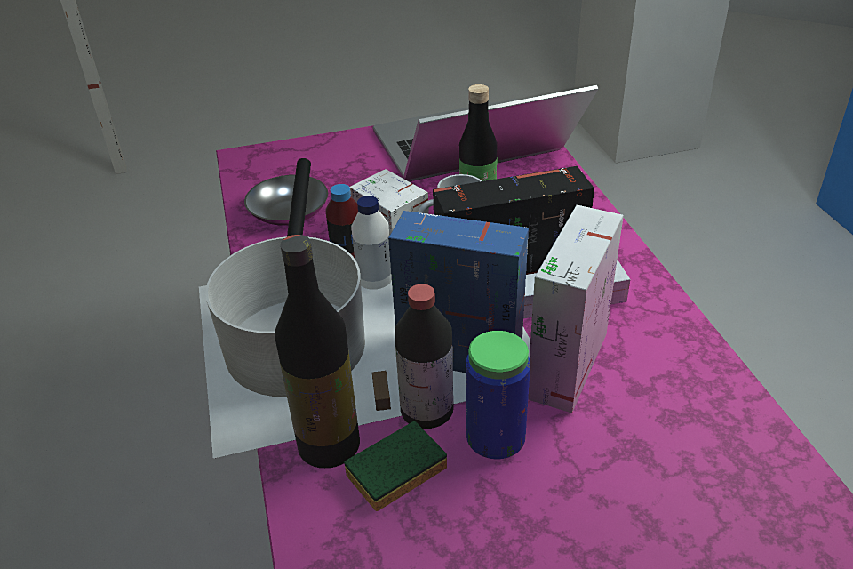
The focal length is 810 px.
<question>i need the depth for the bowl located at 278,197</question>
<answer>The bowl located at 278,197 lies at roughly 1.41 m from the camera.</answer>
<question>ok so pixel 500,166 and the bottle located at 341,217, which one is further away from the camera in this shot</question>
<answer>Comparing the bottle located at 341,217 and pixel 500,166, the more distant object is pixel 500,166.</answer>
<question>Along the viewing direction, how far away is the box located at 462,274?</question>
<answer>From the viewpoint of this photo, the box located at 462,274 is 0.97 m away.</answer>
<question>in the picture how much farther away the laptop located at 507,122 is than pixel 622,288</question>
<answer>Seen from the camera, the laptop located at 507,122 lies further off than pixel 622,288 by about 0.20 m.</answer>
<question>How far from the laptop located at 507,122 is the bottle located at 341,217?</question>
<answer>From the bottle located at 341,217 to the laptop located at 507,122 it is 0.34 m.</answer>
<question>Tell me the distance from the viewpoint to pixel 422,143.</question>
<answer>From where the picture was taken, pixel 422,143 is about 1.33 m away.</answer>
